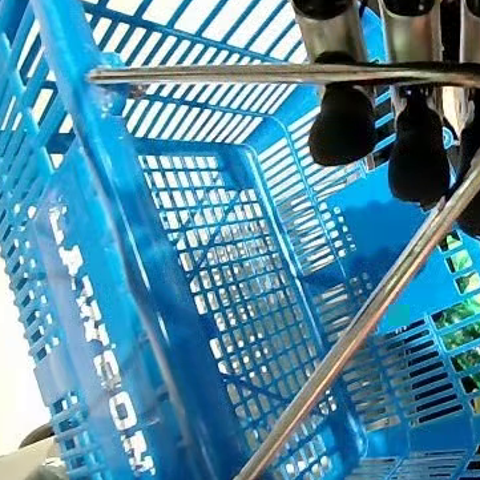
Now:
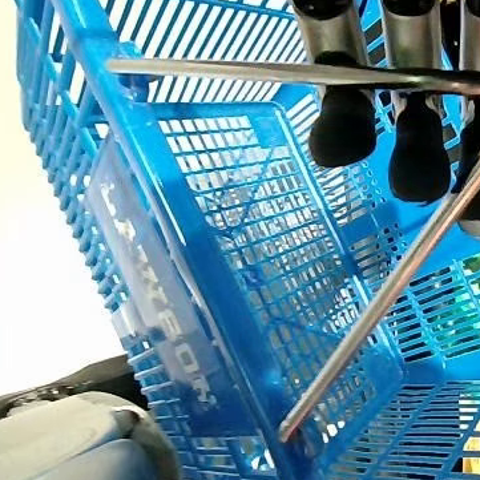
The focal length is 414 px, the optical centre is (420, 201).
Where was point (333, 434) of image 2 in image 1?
hidden
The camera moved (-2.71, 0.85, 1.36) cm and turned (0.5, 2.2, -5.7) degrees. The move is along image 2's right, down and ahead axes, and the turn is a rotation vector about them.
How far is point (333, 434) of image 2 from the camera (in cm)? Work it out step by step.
Match in image 1: hidden, so can't triangulate
Estimated depth ≈ 34.8 cm
